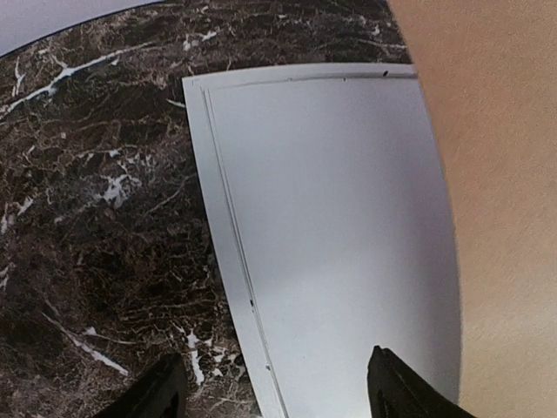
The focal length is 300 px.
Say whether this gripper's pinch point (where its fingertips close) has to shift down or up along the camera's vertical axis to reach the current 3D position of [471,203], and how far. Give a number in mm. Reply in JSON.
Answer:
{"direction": "up", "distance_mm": 58}

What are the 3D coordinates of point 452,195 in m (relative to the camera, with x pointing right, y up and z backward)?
(0.097, 0.008, -0.139)

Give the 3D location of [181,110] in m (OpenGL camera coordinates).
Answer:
(-0.080, 0.089, -0.248)

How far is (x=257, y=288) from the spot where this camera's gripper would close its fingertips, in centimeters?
12.1

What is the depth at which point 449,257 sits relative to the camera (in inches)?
9.59

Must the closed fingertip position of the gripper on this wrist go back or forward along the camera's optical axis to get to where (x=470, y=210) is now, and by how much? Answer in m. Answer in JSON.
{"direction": "forward", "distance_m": 0.041}

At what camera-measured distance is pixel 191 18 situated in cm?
28.8

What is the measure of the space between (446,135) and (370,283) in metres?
0.133

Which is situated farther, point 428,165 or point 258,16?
point 258,16

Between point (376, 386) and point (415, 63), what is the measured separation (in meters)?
0.164

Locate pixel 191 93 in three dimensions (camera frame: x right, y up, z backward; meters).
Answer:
(-0.073, 0.107, -0.255)

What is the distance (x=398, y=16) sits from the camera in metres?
0.147

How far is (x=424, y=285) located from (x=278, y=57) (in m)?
0.263

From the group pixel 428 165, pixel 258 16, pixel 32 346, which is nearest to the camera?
pixel 32 346

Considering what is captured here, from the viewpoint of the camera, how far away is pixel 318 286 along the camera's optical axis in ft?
0.722

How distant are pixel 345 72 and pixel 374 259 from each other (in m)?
0.198

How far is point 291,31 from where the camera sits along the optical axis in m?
0.303

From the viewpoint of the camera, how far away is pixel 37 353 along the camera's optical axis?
0.166m

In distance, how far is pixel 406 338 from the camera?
0.215m

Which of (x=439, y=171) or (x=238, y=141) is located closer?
(x=238, y=141)

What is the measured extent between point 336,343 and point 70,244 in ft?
0.726

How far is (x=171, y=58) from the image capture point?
10.43 inches

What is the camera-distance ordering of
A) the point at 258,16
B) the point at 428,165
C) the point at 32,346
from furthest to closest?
the point at 258,16 → the point at 428,165 → the point at 32,346

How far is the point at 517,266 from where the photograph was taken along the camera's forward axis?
0.381 ft

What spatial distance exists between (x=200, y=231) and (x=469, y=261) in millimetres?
181

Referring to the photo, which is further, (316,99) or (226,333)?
(316,99)

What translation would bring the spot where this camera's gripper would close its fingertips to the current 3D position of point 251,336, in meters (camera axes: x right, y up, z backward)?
(-0.016, -0.037, -0.109)
